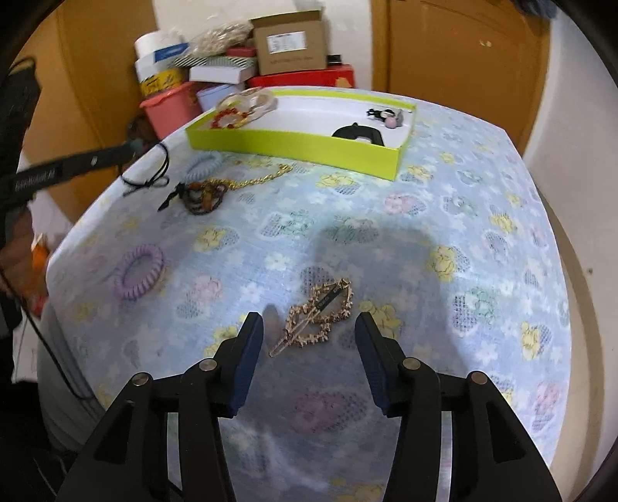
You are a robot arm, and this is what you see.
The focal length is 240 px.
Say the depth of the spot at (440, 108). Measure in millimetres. 325
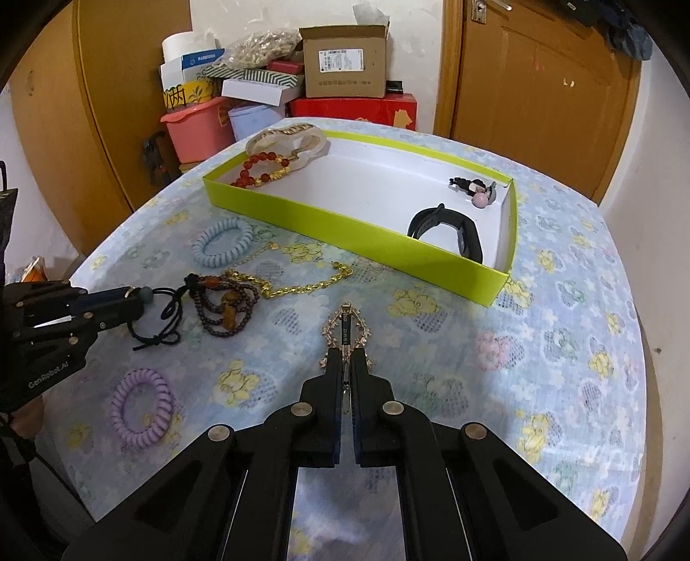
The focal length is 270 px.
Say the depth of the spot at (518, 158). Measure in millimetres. 788
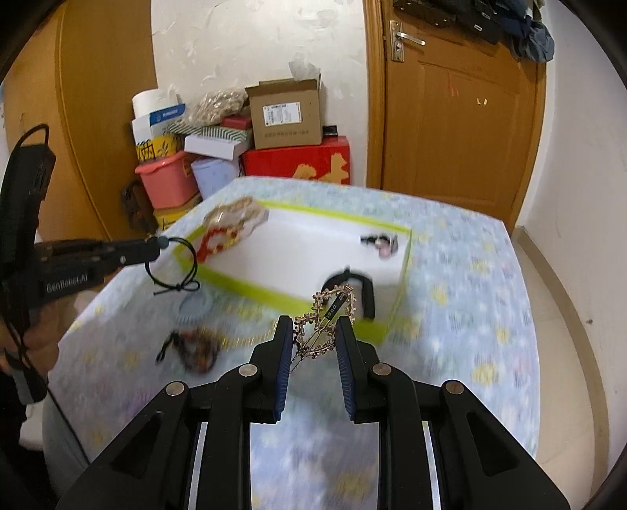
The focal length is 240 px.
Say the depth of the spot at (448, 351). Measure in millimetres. 194
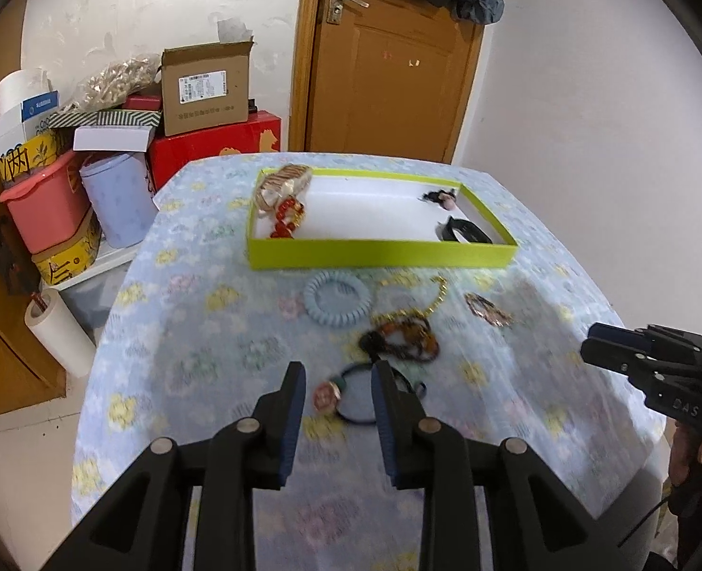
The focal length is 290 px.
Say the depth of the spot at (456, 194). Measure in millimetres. 395
